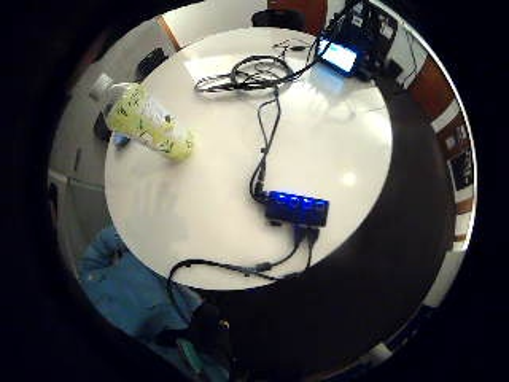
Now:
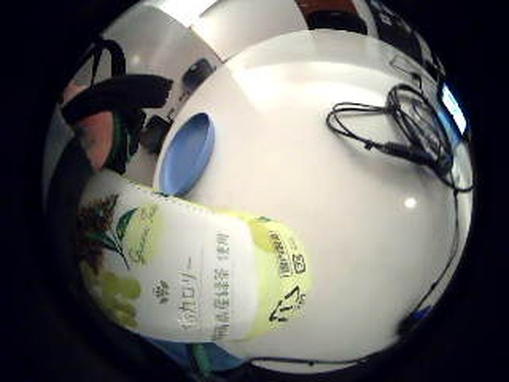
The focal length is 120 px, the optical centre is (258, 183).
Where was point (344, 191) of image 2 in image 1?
[191, 115]
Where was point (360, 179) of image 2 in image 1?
[199, 109]
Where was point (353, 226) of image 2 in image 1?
[192, 127]
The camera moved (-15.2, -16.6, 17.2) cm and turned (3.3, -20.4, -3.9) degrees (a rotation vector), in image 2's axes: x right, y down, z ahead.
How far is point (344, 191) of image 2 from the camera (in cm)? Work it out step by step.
Match in image 1: (191, 115)
Lens distortion: too large to triangulate
Depth by eye ≈ 11.8 cm
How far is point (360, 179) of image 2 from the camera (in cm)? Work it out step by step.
Match in image 1: (199, 109)
Lens distortion: too large to triangulate
Depth by eye ≈ 11.1 cm
